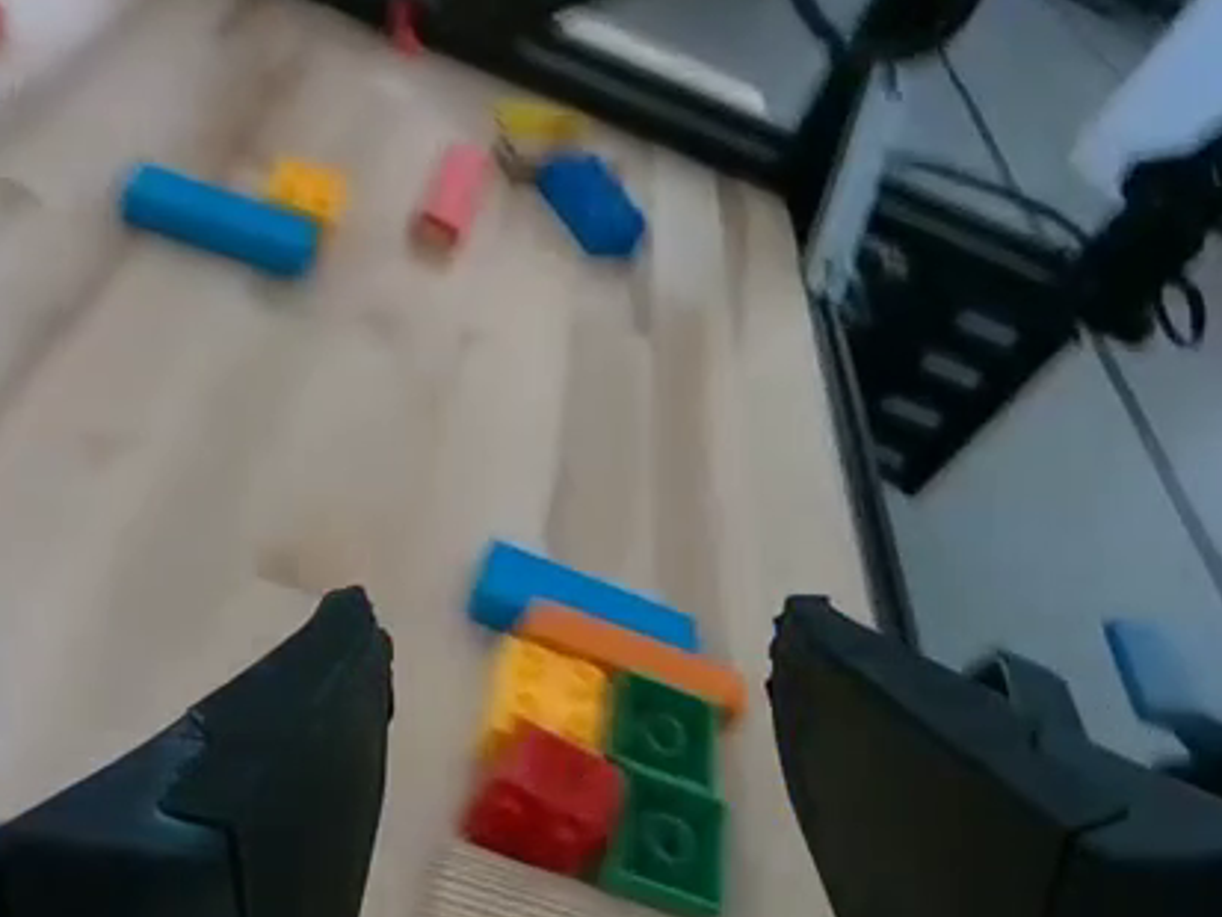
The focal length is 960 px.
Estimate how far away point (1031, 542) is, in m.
1.898
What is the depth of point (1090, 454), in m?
2.240
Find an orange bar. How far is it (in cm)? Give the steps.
Position in the image: (557, 625)
Endpoints: (525, 612), (745, 701)
Apparent size = sqrt((745 - 525)**2 + (701 - 612)**2) = 237 px
Actual size ~ 7.5 cm
Distance = focal length * actual size / apparent size = 960 * 7.5 / 237 = 30.4 cm
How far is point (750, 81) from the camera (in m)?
0.706
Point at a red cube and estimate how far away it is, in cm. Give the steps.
Position in the image: (542, 811)
Endpoints: (490, 777), (610, 833)
Apparent size = sqrt((610 - 490)**2 + (833 - 777)**2) = 132 px
Actual size ~ 3.4 cm
Distance = focal length * actual size / apparent size = 960 * 3.4 / 132 = 24.7 cm
